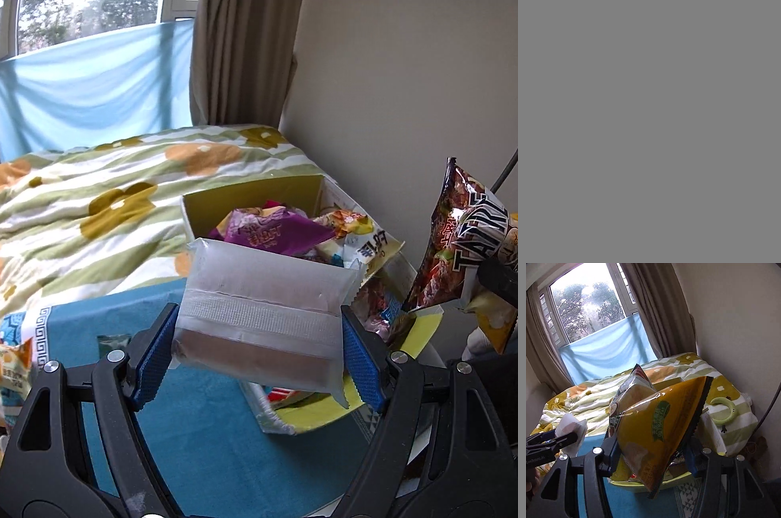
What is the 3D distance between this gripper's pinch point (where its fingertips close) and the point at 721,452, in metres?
0.17

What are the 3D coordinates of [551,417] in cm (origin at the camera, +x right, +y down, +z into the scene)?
(-102.8, 25.4, 87.5)

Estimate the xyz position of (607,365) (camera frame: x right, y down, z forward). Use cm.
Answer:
(-60.8, -33.5, 148.5)

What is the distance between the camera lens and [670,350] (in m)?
1.39

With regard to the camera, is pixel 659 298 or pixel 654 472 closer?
pixel 654 472

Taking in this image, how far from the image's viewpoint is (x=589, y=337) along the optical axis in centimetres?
125.9

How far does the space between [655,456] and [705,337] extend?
1240 mm

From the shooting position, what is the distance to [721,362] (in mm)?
938

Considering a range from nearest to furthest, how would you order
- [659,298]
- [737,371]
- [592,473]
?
[592,473] → [737,371] → [659,298]

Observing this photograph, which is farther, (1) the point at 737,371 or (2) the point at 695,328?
(2) the point at 695,328

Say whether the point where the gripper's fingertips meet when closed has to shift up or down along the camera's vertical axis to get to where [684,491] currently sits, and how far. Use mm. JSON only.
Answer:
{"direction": "down", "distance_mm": 207}

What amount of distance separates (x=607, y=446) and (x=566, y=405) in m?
1.33

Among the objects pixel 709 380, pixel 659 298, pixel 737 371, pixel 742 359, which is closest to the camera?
pixel 709 380

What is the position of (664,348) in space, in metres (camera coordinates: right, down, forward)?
(0.135, -0.493, 1.351)

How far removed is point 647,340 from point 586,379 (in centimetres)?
99.4

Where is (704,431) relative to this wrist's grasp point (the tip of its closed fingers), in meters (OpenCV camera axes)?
(0.127, 0.053, 0.136)

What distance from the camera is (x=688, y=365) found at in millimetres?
1037

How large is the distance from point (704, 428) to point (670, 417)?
0.741 ft

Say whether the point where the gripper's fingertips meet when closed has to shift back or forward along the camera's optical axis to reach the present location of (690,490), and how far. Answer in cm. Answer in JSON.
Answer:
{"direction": "forward", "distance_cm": 8.7}

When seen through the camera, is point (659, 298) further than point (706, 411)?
Yes

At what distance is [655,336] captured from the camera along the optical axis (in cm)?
125.3

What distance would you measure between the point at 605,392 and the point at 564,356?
0.95m

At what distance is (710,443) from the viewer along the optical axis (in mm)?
234

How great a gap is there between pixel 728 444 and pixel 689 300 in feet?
4.31

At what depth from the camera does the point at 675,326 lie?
1244 mm

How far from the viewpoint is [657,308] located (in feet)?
3.53

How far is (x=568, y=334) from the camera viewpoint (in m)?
1.16
